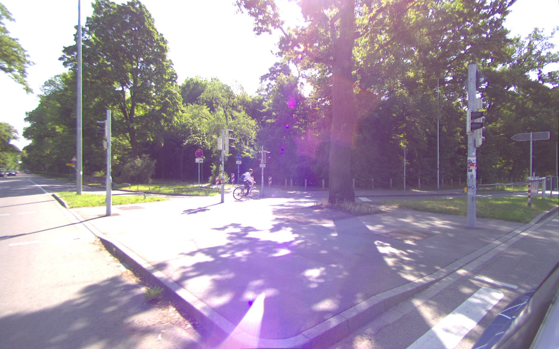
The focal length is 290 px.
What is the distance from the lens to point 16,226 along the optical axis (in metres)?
7.94

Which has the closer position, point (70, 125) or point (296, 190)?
point (296, 190)

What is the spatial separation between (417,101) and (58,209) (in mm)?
21376

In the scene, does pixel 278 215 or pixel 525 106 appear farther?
pixel 525 106

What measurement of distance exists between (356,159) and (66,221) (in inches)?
900

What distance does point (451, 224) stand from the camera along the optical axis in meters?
7.77

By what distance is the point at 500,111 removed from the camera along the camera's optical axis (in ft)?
144

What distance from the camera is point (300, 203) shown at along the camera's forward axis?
13.5 metres

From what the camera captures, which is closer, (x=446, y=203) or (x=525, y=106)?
(x=446, y=203)

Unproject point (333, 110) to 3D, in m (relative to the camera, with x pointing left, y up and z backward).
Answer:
(-2.32, 2.37, -11.63)

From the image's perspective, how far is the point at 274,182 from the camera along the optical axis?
35446mm

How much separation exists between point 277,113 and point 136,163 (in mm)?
16602

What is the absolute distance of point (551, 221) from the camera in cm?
844

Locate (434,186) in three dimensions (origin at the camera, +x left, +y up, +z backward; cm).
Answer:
(-1543, -146, -2811)

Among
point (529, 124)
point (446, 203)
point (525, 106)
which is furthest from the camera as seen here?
point (525, 106)

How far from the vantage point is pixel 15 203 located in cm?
1330

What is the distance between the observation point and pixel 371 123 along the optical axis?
22.8 m

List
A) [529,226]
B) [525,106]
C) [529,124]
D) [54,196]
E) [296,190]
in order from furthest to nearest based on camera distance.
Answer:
[525,106] → [529,124] → [296,190] → [54,196] → [529,226]

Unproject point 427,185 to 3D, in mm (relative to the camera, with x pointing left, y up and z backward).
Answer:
(-14744, -1338, -28037)

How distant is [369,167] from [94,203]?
21.1 m

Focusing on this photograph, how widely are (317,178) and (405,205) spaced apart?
18.3 meters

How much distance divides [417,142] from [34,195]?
2898 centimetres

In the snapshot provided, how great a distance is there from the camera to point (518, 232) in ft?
22.6
